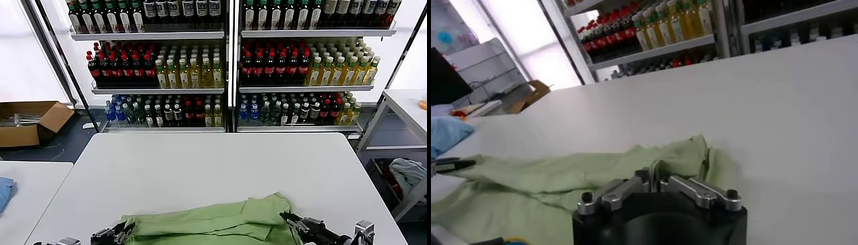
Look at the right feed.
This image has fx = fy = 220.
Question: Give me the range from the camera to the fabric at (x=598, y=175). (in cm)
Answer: Roughly 32.7 cm

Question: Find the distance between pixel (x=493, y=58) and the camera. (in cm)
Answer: Roughly 294.6 cm

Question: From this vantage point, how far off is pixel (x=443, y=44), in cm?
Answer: Roughly 263.4 cm

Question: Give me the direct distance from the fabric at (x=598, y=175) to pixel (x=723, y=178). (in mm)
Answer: Roughly 175 mm

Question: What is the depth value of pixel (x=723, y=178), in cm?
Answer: Roughly 26.5 cm

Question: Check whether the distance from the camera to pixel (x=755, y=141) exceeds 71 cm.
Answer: No

